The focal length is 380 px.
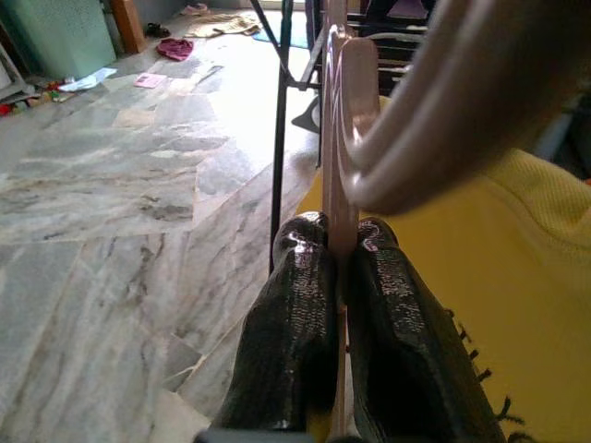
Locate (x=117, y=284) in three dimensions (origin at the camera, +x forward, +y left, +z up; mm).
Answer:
(1008, 470, -172)

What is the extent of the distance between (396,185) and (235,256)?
3.353 ft

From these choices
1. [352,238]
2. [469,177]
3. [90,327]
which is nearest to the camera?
[469,177]

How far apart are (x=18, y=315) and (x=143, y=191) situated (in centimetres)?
49.0

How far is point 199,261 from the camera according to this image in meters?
1.061

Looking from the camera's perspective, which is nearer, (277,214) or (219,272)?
(277,214)

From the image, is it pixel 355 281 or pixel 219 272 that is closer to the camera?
pixel 355 281

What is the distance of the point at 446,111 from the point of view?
63 mm

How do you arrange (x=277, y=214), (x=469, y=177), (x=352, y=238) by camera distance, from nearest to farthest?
1. (x=469, y=177)
2. (x=352, y=238)
3. (x=277, y=214)

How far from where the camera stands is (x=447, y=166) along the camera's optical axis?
2.55 inches

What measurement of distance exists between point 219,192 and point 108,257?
384mm

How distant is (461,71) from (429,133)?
11 millimetres

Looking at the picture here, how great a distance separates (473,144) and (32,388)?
1.048 m

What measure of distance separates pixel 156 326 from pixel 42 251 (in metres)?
0.448

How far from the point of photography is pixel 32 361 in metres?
0.873

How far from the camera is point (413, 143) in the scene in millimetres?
69

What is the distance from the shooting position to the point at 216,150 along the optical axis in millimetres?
1410

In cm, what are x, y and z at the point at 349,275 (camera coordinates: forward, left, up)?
(8.1, -1.1, -1.2)

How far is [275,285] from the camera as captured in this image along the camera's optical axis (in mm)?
71

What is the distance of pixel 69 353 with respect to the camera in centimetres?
88.4

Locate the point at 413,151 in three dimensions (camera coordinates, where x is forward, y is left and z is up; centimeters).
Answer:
(6.9, -2.1, 1.2)

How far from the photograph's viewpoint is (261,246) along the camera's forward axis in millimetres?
1093

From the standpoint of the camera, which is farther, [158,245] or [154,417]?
[158,245]
